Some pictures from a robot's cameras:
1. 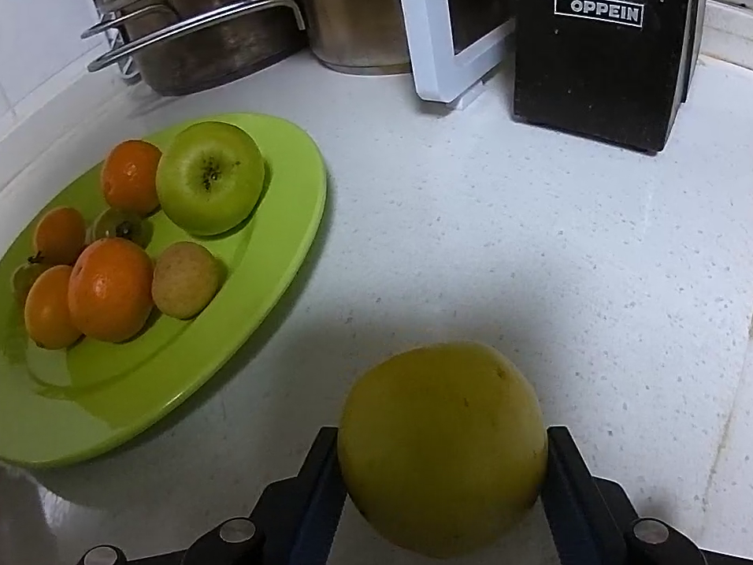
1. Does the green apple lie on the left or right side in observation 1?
Left.
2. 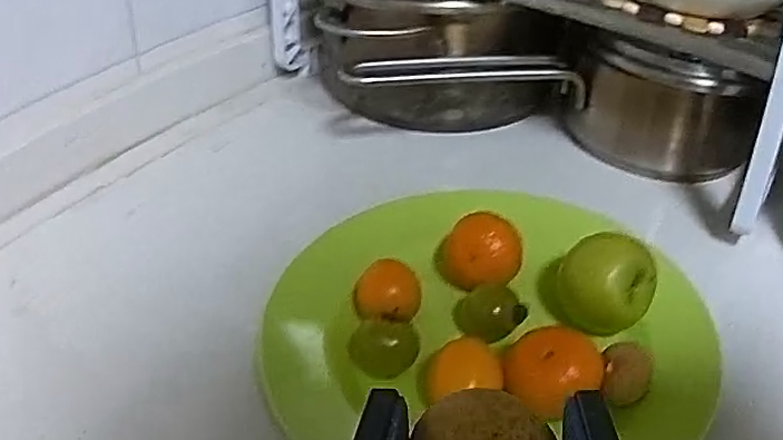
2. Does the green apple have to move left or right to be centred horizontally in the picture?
Left.
